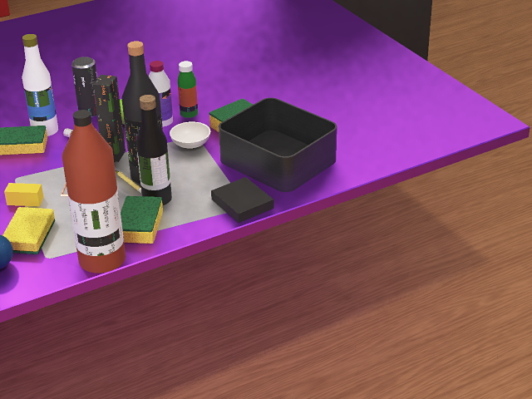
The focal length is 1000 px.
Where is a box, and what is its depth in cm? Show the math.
Pixel: (110, 113)
Edges: (104, 75), (114, 160)
Span in the image = sqrt((114 - 104)^2 + (160 - 75)^2) = 86 px
Real span: about 18.9 cm
Depth = focal length * real span / span in the image = 1000 * 18.9 / 86 = 219.8 cm
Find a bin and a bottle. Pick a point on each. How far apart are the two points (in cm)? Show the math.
Bin: pixel (280, 138), depth: about 221.4 cm
Bottle: pixel (38, 87), depth: about 217.5 cm
Gap in the image plane: about 53.8 cm
Depth gap = 221.4 - 217.5 = 3.9 cm
Straight-line distance = sqrt(gap in the image plane^2 + depth gap^2) = sqrt(53.8^2 + 3.9^2) = 53.9 cm
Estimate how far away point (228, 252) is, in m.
2.90
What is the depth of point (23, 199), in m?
2.01
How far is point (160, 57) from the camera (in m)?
2.56
